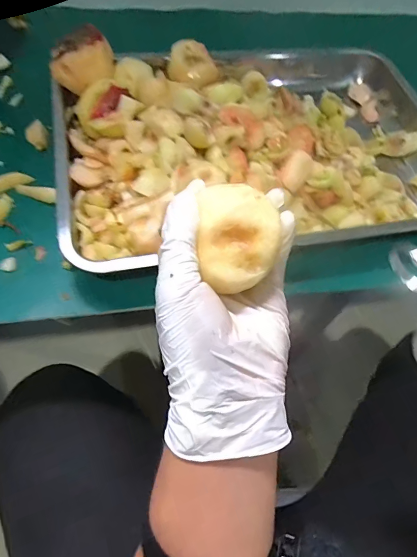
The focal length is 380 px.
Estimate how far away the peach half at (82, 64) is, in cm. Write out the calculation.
Edges: (53, 79), (110, 45)
Real span ≈ 8.1 cm
Apparent span = √((110 − 53)² + (79 − 45)²) = 66 px
Depth = focal length × real span ÷ apparent span = 380 × 8.1 ÷ 66 = 46.6 cm
